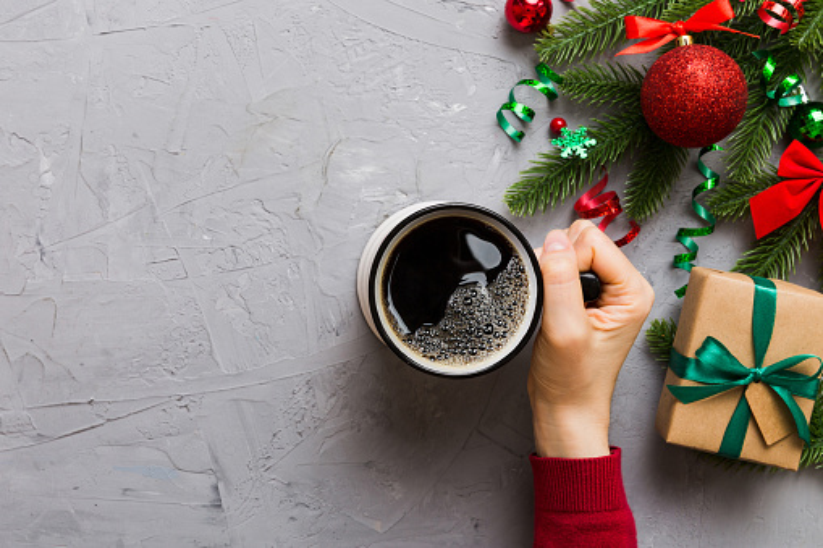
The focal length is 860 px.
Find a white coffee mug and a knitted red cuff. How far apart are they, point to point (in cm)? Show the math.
White coffee mug: at (379, 269), depth ≈ 44.1 cm
Knitted red cuff: at (579, 484), depth ≈ 47.3 cm
Difference in the image plane ≈ 16.1 cm
Depth difference = 47.3 - 44.1 = 3.2 cm
Total distance = √(difference in the image plane² + depth difference²) = √(16.1² + 3.2²) = 16.4 cm
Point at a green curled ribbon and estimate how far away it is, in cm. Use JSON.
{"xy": [702, 214], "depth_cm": 51.5}
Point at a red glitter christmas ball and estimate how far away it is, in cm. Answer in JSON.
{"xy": [694, 96], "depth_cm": 44.7}
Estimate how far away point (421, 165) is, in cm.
50.6
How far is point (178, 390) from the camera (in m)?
0.50
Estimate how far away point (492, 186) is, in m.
0.51
